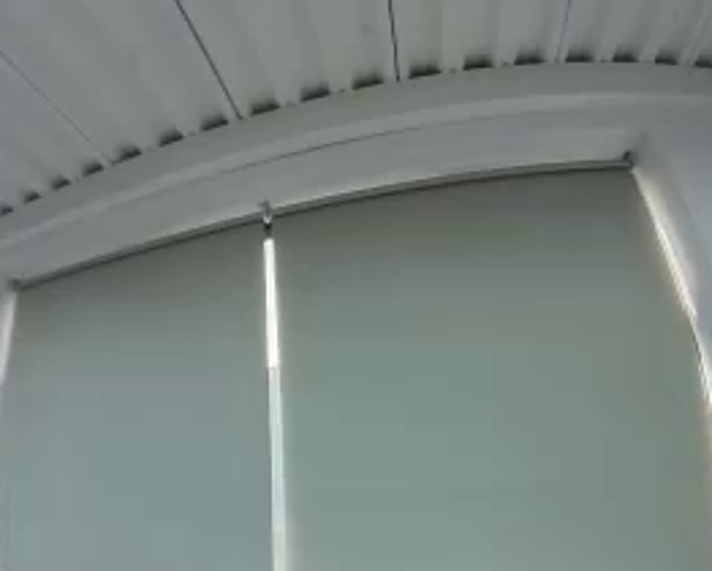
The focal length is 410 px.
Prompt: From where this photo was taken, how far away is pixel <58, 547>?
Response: Approximately 1.35 m.

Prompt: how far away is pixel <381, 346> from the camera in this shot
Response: Approximately 1.68 m.

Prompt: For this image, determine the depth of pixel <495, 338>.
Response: Approximately 1.65 m.

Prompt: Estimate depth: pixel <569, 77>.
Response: Approximately 1.82 m.

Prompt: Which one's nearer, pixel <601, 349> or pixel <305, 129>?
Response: Pixel <601, 349>.

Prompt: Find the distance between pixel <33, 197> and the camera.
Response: Approximately 1.99 m.

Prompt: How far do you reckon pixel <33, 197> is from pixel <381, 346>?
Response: Approximately 2.15 m.

